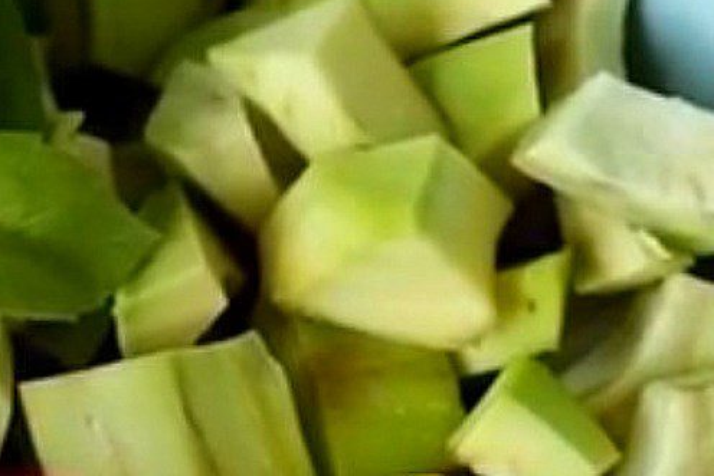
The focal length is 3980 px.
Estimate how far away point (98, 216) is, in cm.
36.6
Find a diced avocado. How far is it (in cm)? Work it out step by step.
Location: (389, 243)
Edge pixels: (259, 240), (493, 246)
Apparent size = √((493 − 259)² + (246 − 240)²) = 234 px
Actual size ≈ 2.2 cm
Depth = focal length × actual size / apparent size = 3980 × 2.2 / 234 = 37.4 cm
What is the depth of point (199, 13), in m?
0.41
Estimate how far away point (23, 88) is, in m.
0.39
